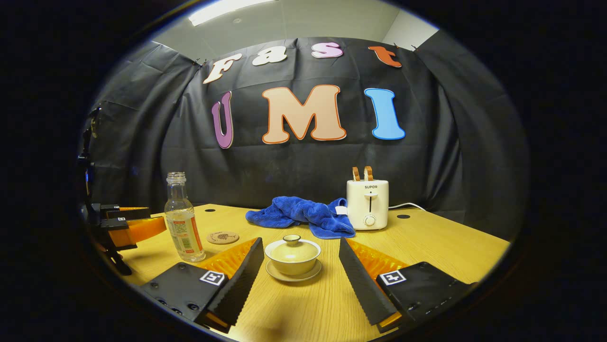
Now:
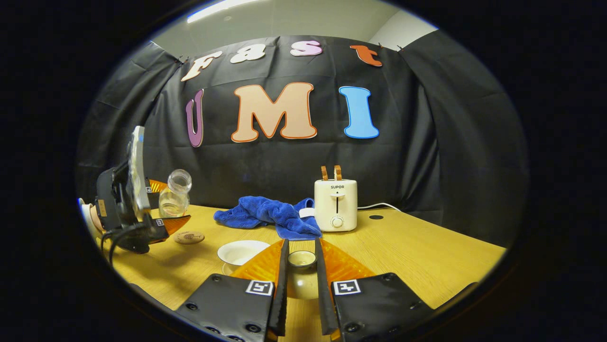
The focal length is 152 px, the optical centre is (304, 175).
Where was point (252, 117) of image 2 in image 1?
[282, 119]
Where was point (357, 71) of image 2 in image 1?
[379, 73]
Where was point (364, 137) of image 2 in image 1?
[391, 139]
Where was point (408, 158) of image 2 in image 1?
[433, 159]
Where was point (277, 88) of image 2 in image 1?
[304, 90]
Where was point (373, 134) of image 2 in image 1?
[400, 135]
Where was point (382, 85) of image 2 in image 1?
[405, 86]
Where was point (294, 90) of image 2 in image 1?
[321, 92]
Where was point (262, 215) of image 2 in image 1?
[297, 215]
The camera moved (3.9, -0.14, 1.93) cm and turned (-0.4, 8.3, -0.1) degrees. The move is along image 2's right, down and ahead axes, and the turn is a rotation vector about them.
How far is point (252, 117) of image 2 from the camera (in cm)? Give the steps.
Same point in image 1: (282, 119)
Lens distortion: too large to triangulate
Depth ≈ 63.3 cm
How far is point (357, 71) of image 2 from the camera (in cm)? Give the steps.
Same point in image 1: (379, 73)
Lens distortion: too large to triangulate
Depth ≈ 62.6 cm
